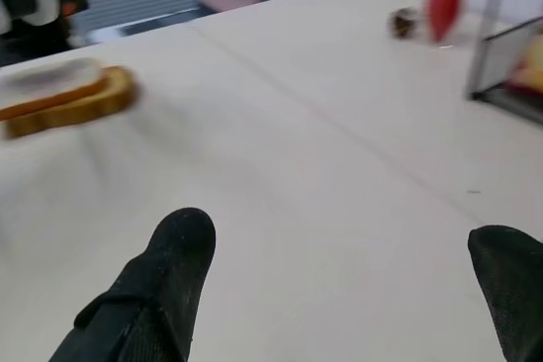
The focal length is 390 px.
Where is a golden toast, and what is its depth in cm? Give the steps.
Location: (85, 98)
Edge pixels: (26, 135), (134, 79)
Size in the image = √((134 − 26)² + (135 − 79)²) = 122 px
True size ≈ 13.6 cm
Depth = focal length × true size / size in the image = 390 × 13.6 / 122 = 43.5 cm
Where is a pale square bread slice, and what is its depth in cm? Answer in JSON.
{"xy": [45, 77], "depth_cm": 47.9}
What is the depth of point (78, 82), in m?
0.455
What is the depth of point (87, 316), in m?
0.064
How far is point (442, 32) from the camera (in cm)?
53.3
